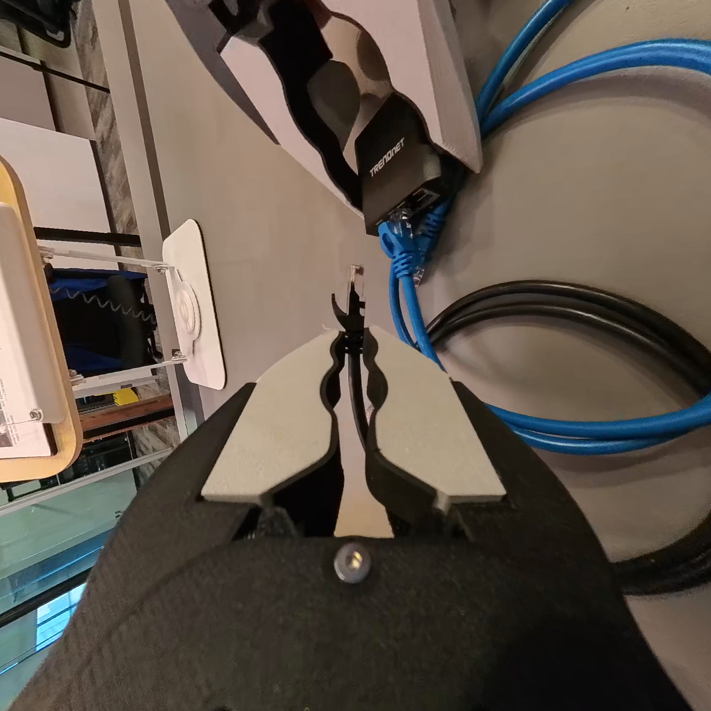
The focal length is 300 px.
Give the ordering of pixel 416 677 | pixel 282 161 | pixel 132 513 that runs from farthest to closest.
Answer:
1. pixel 282 161
2. pixel 132 513
3. pixel 416 677

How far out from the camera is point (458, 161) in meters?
0.14

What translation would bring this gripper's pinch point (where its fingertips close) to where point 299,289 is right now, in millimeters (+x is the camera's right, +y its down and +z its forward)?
(-49, -47, 114)

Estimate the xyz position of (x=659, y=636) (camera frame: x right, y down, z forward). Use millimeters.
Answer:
(128, 118, 126)

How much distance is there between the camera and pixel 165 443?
12.995 ft

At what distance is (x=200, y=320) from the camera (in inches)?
16.43

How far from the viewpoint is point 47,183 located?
3.33 m

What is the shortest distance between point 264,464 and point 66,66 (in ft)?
19.96

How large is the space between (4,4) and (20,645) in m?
6.55

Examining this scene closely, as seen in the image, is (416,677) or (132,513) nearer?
(416,677)

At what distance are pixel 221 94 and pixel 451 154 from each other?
28.4cm

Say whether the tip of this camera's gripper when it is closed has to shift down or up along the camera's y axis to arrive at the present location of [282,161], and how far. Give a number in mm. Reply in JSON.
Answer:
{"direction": "up", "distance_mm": 147}

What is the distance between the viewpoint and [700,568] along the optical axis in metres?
0.11

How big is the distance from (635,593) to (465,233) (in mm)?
175

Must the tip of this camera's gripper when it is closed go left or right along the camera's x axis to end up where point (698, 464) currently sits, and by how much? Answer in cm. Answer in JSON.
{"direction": "right", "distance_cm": 12.5}

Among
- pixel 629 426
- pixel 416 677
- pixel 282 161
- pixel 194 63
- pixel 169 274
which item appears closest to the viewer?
pixel 416 677

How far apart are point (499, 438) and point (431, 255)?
4.61 inches

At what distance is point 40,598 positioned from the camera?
123.5cm

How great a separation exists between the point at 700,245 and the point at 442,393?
0.10 meters

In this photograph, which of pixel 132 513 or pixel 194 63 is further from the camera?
pixel 194 63

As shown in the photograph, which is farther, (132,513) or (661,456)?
(661,456)

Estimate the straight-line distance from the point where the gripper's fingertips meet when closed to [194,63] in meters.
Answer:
0.38

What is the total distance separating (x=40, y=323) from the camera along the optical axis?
0.30 metres

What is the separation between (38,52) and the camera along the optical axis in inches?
145.70

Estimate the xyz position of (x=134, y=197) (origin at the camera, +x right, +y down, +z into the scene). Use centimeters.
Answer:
(-40.6, -29.0, 54.8)

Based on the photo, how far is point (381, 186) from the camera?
14.8 centimetres

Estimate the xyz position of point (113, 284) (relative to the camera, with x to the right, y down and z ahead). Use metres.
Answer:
(-1.255, -0.370, 1.547)
